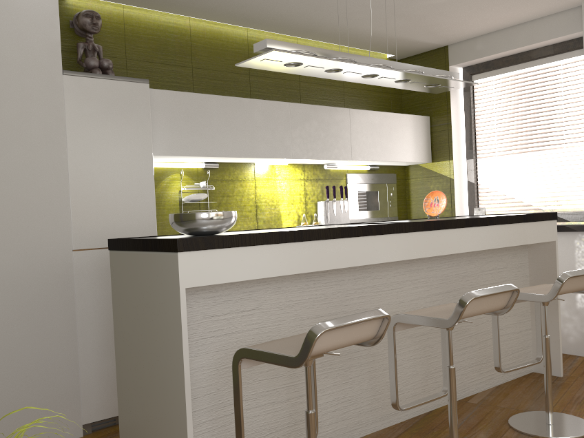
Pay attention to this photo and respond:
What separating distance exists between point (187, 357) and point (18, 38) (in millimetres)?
2067

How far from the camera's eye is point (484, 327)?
401 centimetres

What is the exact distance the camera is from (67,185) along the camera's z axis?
3.42m

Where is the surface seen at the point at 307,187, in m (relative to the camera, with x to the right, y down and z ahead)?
(0.13, -0.27, 5.20)

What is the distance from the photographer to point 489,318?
405 centimetres

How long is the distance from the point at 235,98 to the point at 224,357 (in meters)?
2.20

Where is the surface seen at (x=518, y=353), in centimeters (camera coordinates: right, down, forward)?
(157, 93, 426)

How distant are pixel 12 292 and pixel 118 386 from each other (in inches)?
34.2

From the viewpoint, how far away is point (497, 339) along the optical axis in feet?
10.9

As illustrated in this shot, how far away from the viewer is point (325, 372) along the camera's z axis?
3100 millimetres

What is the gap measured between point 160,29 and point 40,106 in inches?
52.2

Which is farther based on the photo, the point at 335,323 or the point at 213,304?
the point at 213,304

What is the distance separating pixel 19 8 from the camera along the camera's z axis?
3287 mm

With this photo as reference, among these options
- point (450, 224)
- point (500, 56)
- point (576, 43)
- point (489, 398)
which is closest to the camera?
point (450, 224)

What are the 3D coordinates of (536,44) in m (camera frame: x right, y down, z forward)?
(1.97, -1.41, 4.99)

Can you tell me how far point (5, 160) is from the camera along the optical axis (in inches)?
127

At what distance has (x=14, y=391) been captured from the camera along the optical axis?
10.5 feet

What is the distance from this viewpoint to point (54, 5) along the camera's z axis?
3.41m

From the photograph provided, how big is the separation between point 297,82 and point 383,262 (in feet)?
8.23

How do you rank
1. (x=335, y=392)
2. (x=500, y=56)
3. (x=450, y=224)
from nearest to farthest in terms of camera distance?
(x=335, y=392)
(x=450, y=224)
(x=500, y=56)

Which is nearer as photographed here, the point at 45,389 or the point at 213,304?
the point at 213,304

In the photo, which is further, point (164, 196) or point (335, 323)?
point (164, 196)

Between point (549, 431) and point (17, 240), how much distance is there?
298 centimetres
